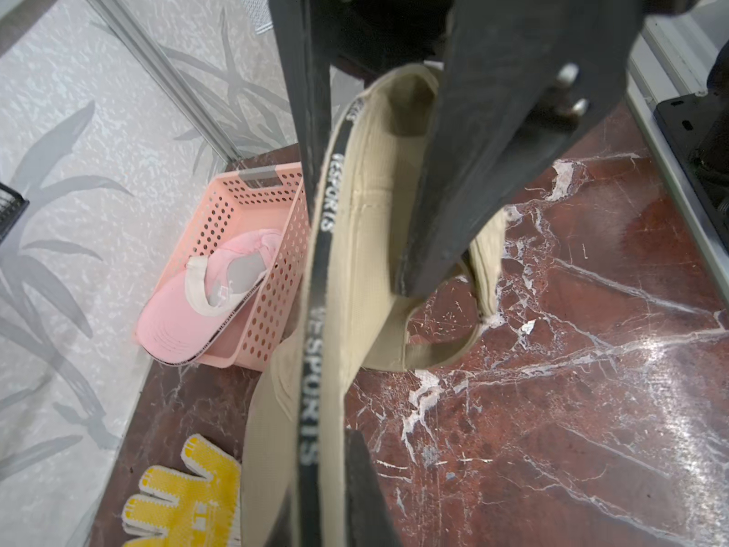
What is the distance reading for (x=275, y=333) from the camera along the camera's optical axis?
40.7 centimetres

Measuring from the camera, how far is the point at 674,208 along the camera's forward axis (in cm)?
34.8

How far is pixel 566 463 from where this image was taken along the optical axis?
0.279 metres

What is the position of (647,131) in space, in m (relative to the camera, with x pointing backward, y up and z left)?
(-0.396, 0.157, -0.329)

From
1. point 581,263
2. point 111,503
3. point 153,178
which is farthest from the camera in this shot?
point 153,178

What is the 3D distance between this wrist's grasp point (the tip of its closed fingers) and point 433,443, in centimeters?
25.5

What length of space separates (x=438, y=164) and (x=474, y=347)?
0.300 m

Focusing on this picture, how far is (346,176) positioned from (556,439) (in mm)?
312

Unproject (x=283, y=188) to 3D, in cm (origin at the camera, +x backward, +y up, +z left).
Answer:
(-50.7, 13.5, 14.0)

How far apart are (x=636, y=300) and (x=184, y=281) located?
541 millimetres

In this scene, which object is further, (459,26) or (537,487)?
(537,487)

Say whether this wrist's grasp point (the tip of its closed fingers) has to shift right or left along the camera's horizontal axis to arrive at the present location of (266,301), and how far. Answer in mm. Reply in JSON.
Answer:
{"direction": "left", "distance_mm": 118}

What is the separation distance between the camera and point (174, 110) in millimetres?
621

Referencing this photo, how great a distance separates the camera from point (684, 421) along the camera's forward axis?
10.69 inches

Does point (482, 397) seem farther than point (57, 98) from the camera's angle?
No

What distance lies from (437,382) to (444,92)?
312mm

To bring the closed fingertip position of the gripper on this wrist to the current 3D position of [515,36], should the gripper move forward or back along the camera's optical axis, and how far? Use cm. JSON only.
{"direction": "back", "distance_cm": 3.7}

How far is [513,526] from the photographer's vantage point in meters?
0.270

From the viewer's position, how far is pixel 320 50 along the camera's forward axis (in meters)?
0.096

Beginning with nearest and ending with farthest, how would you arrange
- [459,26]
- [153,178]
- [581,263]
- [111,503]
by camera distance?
[459,26] → [581,263] → [111,503] → [153,178]

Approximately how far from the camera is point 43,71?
407 millimetres

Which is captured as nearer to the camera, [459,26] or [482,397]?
[459,26]

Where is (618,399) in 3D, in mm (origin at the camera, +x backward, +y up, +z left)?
(-289, -101, -216)

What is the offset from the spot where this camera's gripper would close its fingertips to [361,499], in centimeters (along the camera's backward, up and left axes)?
(2.9, 0.5, -0.9)

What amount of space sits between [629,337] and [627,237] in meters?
0.104

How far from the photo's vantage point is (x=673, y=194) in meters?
0.354

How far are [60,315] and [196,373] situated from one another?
0.207m
